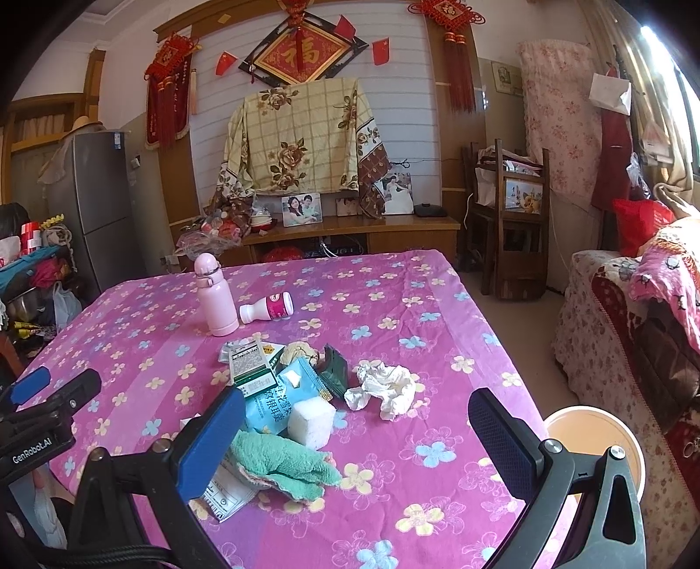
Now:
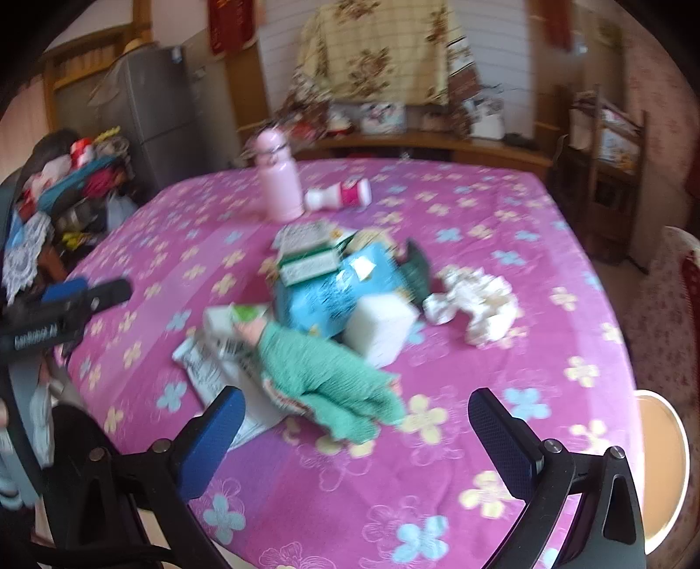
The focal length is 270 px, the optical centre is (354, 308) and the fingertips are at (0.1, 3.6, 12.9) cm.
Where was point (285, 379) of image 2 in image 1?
[254, 465]
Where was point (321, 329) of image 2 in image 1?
[271, 428]
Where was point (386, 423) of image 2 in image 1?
[328, 485]
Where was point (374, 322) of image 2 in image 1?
[306, 420]
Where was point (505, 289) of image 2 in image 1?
[405, 373]
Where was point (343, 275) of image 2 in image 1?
[280, 386]
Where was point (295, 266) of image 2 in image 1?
[244, 384]
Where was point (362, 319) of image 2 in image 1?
[297, 418]
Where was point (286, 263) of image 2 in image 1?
[236, 383]
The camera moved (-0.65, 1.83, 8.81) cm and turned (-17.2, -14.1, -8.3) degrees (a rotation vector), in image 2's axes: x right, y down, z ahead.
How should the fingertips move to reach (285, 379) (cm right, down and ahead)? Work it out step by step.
Same point in image 1: (254, 465)
Lens distortion: too large to triangulate
Depth by eye ≈ 16.9 cm
Right of the camera ≈ -4.5 cm
Down from the camera ≈ 4.6 cm
From the fingertips = (right, down, depth) - fingertips = (-4.5, 4.6, 16.9) - (0.1, 3.6, 12.9) = (-4.6, 1.0, 4.0) cm
Between the fingers? no
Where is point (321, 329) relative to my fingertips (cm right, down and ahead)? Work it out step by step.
Same point in image 1: (271, 428)
Lens distortion: too large to triangulate
Depth by eye ≈ 22.3 cm
Right of the camera = (x - centre x) * depth / focal length = (321 - 354) * 22.3 / 270 = -2.7 cm
Down from the camera = (y - centre y) * depth / focal length = (329 - 308) * 22.3 / 270 = 1.7 cm
From the fingertips = (right, down, depth) - fingertips = (-2.7, 1.7, 22.3) - (0.1, 3.6, 12.9) = (-2.8, -1.9, 9.4) cm
Between the fingers? no
